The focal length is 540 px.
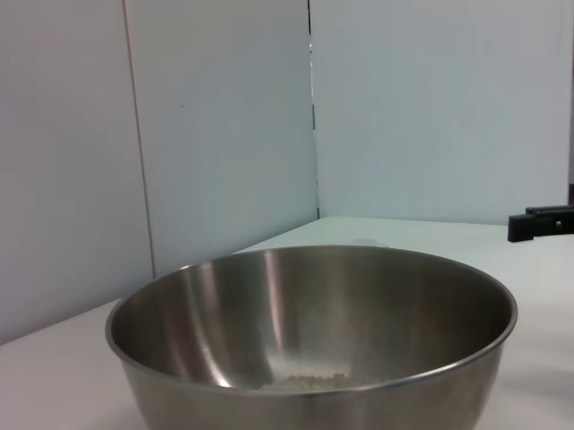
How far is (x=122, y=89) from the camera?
0.622 m

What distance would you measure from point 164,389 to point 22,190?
370 mm

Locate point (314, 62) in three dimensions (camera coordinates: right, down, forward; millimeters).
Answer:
(59, -274, 967)

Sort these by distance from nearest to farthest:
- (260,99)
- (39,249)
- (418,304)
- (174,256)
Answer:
1. (418,304)
2. (39,249)
3. (174,256)
4. (260,99)

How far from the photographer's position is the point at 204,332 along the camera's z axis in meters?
0.375

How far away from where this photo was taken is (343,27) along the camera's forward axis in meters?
0.927

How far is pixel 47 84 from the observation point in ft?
1.789

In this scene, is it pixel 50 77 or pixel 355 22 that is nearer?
pixel 50 77

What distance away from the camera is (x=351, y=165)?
968 millimetres

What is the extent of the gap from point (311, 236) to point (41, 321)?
42.3 centimetres

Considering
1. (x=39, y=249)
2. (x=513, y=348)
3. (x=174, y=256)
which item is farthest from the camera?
(x=174, y=256)

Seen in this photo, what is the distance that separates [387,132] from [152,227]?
17.61 inches

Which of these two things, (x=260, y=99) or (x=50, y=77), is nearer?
(x=50, y=77)

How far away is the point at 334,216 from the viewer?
1002mm

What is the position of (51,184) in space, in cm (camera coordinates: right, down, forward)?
(-23.0, -3.2, 55.2)

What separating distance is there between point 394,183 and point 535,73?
0.881 feet

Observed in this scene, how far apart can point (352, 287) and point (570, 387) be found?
0.157 metres

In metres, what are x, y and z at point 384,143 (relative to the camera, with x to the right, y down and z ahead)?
(0.175, -0.125, 0.925)

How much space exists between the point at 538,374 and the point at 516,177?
49.9 centimetres

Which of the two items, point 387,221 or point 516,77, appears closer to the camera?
point 516,77

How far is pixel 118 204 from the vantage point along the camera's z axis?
0.622 meters

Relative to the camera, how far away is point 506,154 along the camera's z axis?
82.1 centimetres

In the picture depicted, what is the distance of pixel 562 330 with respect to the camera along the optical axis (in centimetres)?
45.5
